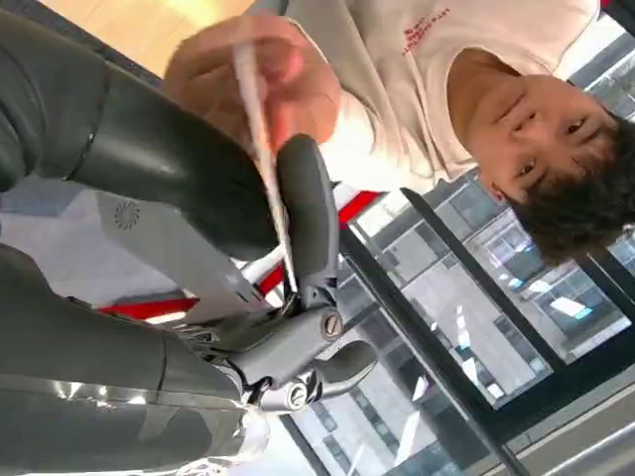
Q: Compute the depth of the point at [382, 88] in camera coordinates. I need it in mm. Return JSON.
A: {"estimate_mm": 674}
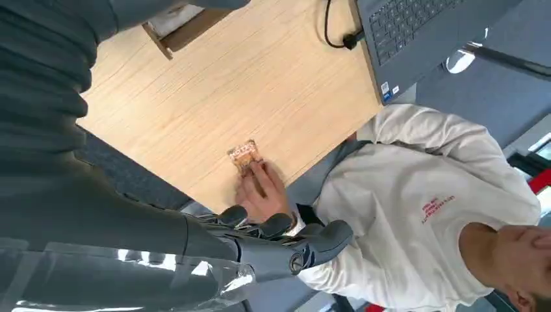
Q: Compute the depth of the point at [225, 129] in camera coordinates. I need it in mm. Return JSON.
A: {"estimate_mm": 472}
